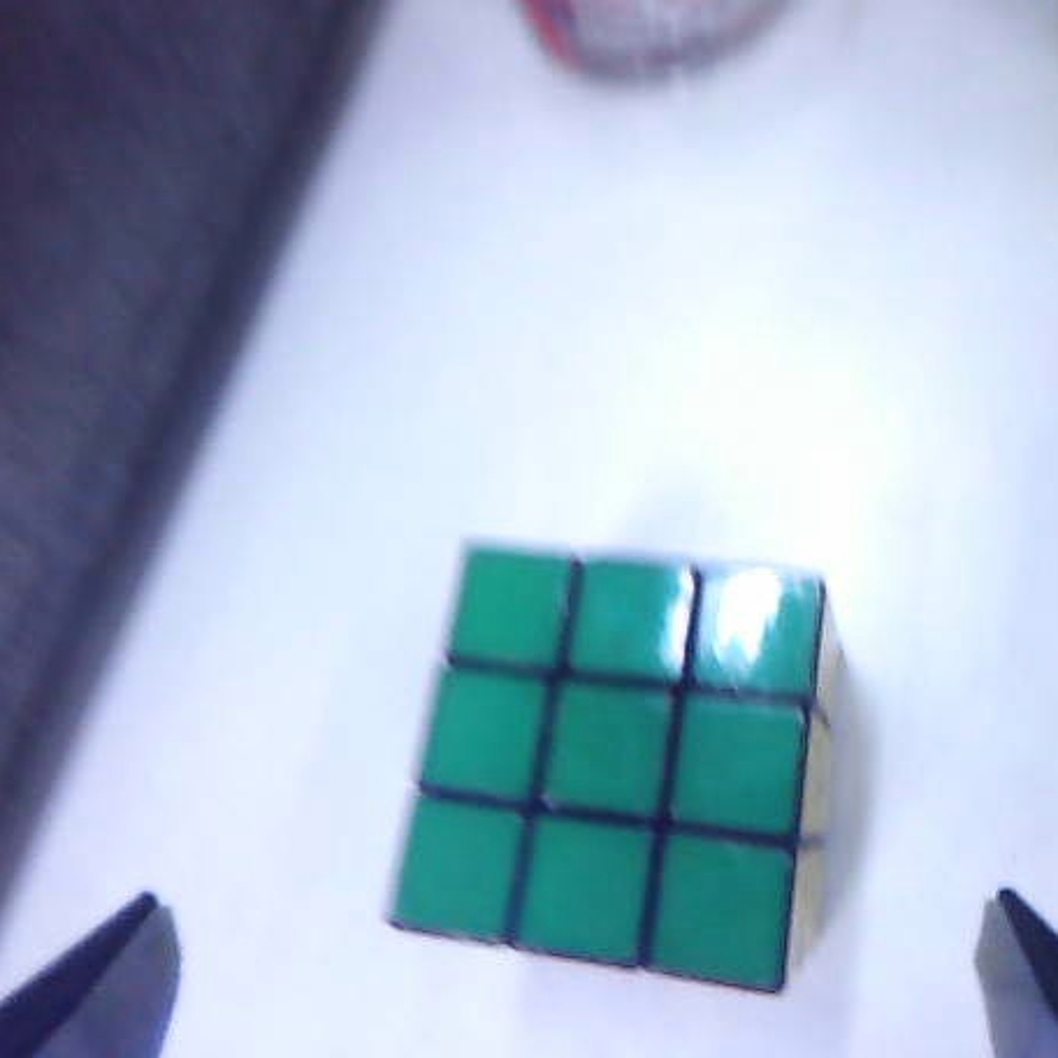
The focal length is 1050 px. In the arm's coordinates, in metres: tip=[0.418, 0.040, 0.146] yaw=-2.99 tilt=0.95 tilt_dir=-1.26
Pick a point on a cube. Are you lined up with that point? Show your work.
Cube: at (625, 785)
Spot straight below the gripper: (692, 913)
Gap right in the picture ≈ -0.010 m
Gap up in the picture ≈ 0.017 m
Picture right, in the arm's axes = (cos(yaw), sin(yaw)) = (cos(-2.99), sin(-2.99)) = (-0.989, -0.151)
Picture up, in the arm's axes = (-sin(yaw), cos(yaw)) = (0.151, -0.989)
Move = gap right · picture right + gap up · picture up = -0.010 · (-0.989, -0.151) + 0.017 · (0.151, -0.989) = (0.012, -0.015) m
New position = tip + move = (0.418, 0.040) + (0.012, -0.015) = (0.430, 0.025) m
Length of the move = √(0.012² + (-0.015)²) = 0.019 m
Lined up (within 0.02 m)? 0.019 < 0.02, so yes
